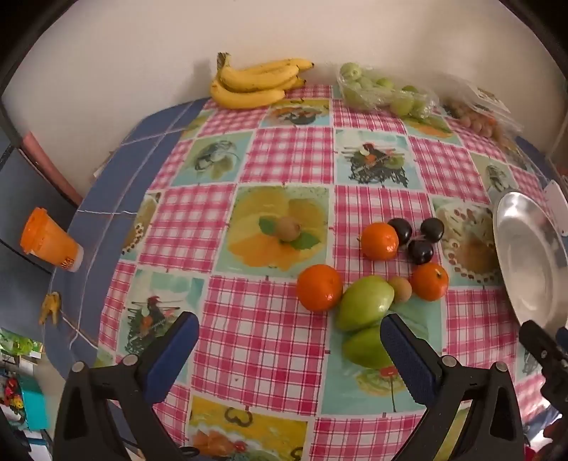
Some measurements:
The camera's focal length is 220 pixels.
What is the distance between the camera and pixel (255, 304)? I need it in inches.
roughly 7.0 in
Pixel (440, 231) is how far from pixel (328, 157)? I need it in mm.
roughly 161 mm
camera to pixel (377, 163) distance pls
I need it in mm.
roughly 250 mm
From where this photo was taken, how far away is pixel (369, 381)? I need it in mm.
roughly 140 mm
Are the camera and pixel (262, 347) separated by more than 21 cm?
no
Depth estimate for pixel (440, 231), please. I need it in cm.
roughly 18.5 cm
